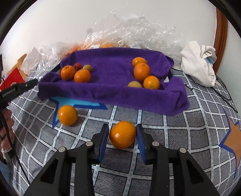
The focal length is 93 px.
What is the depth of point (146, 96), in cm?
13.9
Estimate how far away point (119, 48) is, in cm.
27.1
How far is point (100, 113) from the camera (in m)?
0.152
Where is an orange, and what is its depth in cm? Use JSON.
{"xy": [122, 134], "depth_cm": 9.8}
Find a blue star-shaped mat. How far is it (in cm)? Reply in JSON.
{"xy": [84, 104], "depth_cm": 16.6}
